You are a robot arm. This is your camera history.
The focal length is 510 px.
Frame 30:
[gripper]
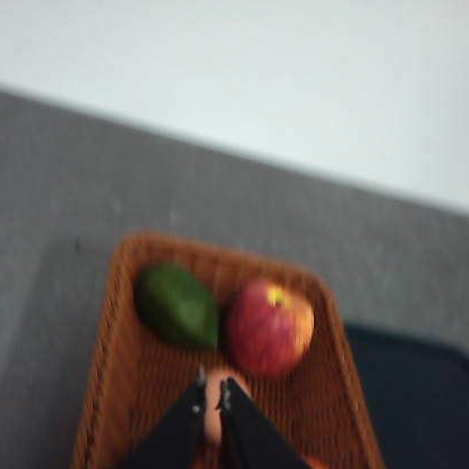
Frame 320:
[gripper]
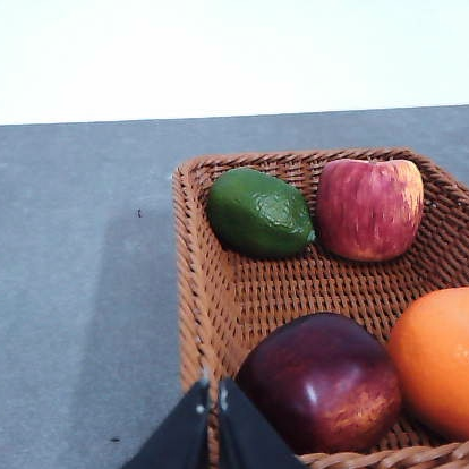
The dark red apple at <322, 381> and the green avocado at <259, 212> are 171 mm apart.
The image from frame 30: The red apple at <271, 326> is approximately 68 mm in width.
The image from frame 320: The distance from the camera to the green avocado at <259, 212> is 346 mm.
